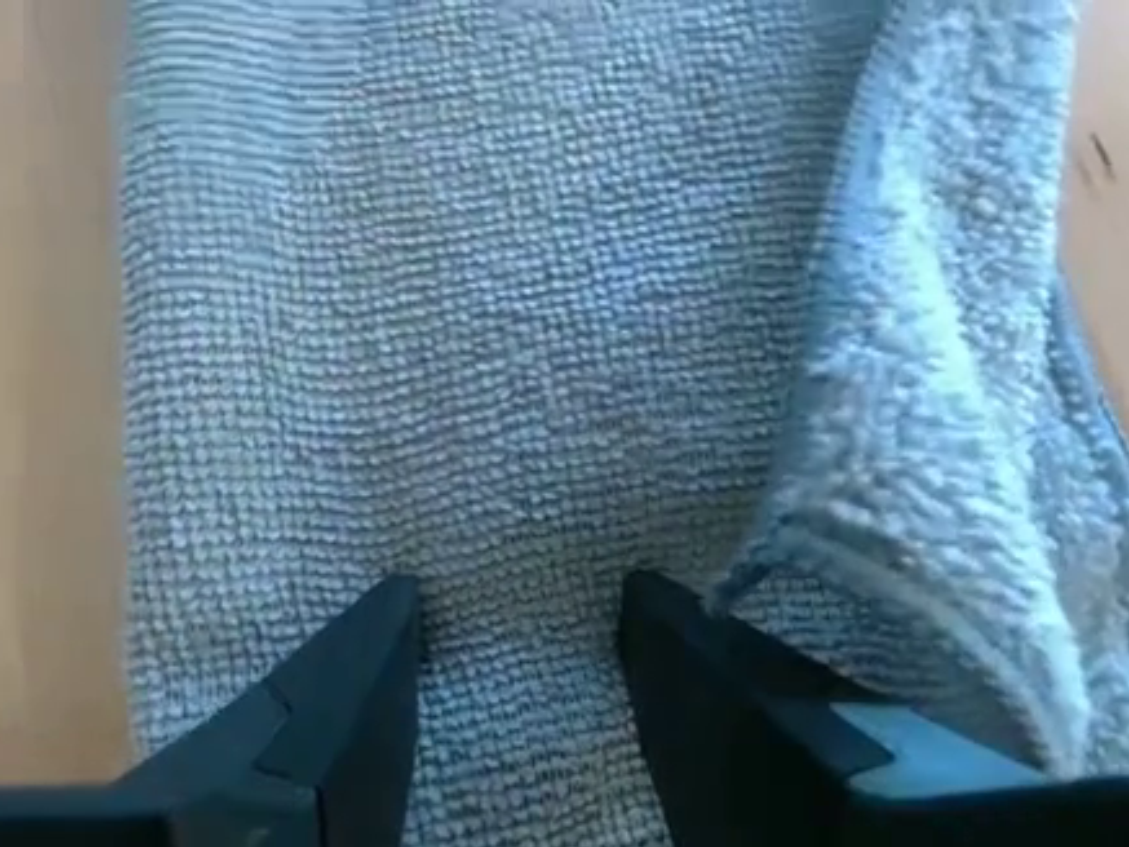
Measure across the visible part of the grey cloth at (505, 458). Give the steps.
Physical size ≈ 12.8 cm
Endpoints: (131, 465), (1126, 447)
Size in the image = √((1126 - 131)² + (465 - 447)²) = 995 px
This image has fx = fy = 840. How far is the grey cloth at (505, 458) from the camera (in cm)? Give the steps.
Depth = focal length × physical size / size in the image = 840 × 12.8 / 995 = 10.8 cm
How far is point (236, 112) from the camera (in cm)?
11.7
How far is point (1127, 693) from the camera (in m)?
0.102
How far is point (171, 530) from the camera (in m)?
0.105
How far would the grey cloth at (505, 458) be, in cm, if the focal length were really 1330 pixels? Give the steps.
Depth = focal length × physical size / size in the image = 1330 × 12.8 / 995 = 17.1 cm
